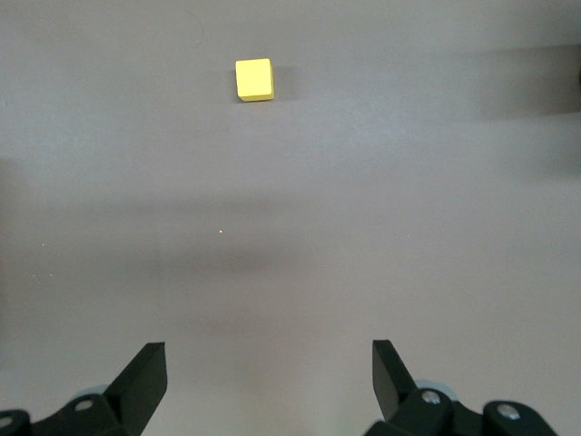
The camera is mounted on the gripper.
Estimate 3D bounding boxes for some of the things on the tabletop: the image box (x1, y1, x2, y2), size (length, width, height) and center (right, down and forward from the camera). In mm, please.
- yellow cube: [235, 59, 274, 102]; [53, 52, 52]; [-50, -203, 526] mm

